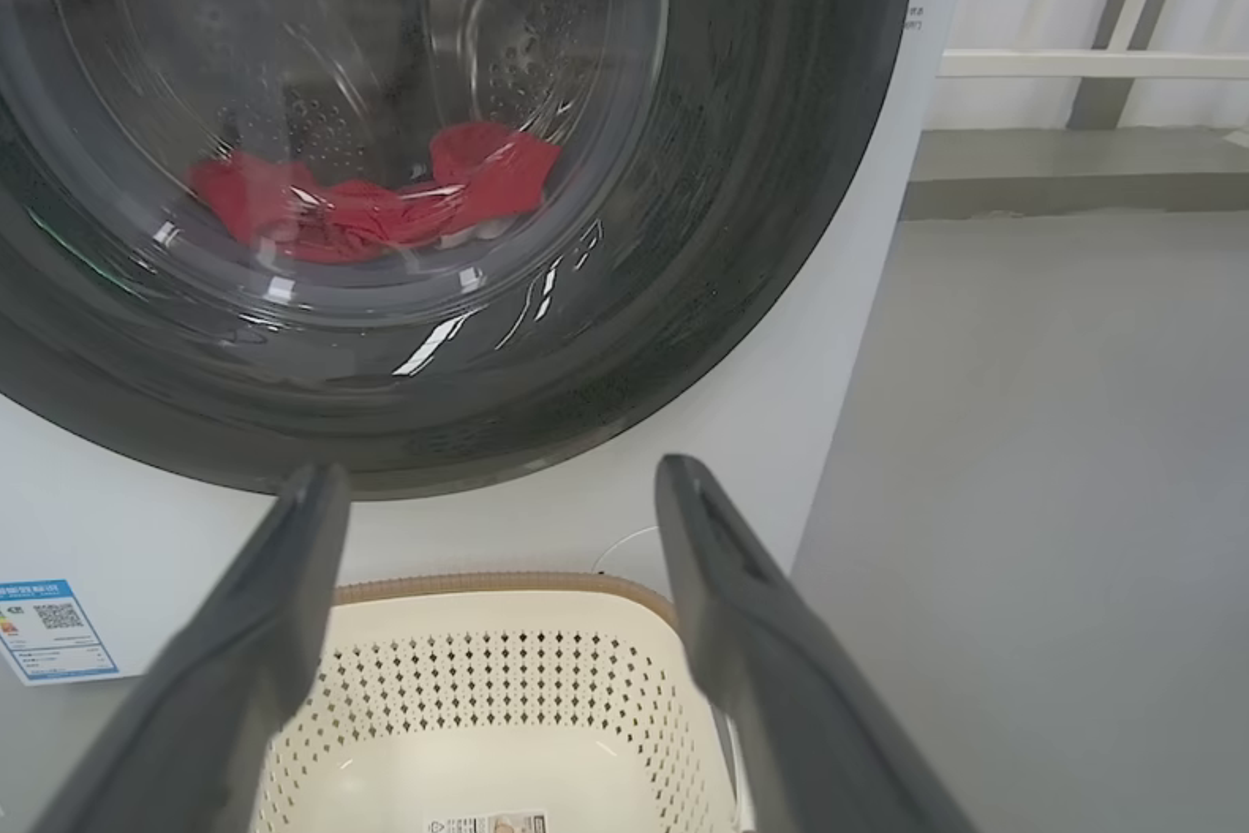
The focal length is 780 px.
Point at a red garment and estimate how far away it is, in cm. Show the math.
Pixel: (342, 223)
Edge pixels: (217, 215), (546, 176)
Apparent span = sqrt((546 - 217)^2 + (215 - 176)^2) = 331 px
Physical span: about 20.7 cm
Distance = focal length * physical span / apparent span = 780 * 20.7 / 331 = 48.8 cm
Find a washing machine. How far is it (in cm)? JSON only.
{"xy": [138, 215], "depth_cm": 44.0}
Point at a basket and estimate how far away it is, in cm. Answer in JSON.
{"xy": [497, 776], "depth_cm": 56.0}
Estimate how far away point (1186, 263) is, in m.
1.233
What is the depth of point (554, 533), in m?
0.589
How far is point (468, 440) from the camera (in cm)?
48.3
